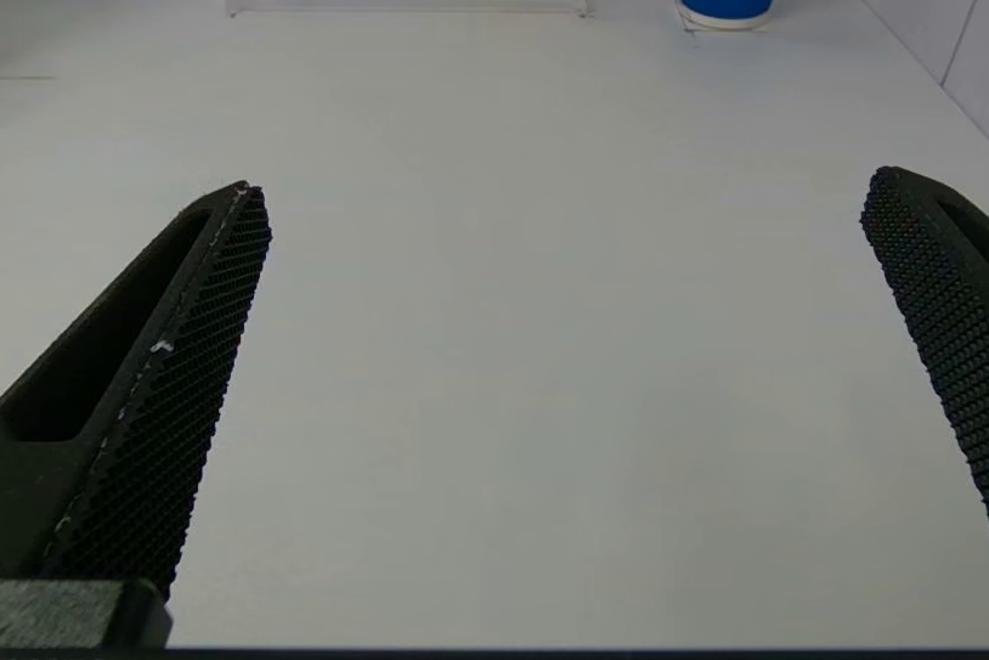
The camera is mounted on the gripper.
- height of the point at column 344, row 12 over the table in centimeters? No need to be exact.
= 0
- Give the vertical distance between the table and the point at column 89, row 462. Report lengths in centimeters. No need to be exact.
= 15
